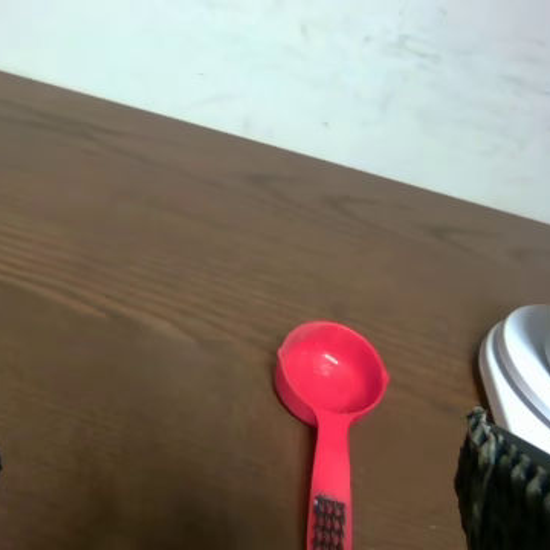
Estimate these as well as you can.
the scoop at (332,375) offset left or right (metres; use signs: + is right) ... 0.063
tool tip to the scoop at (332,375) along axis (metres) ... 0.180
